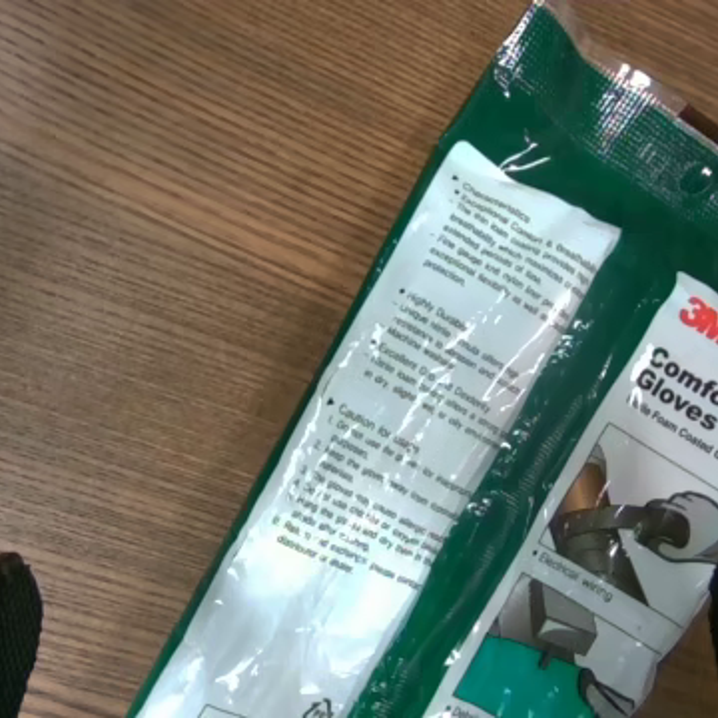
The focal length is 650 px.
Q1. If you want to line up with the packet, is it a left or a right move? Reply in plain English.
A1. From the hand's current position, the packet is to the right.

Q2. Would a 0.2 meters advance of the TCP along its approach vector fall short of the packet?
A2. No

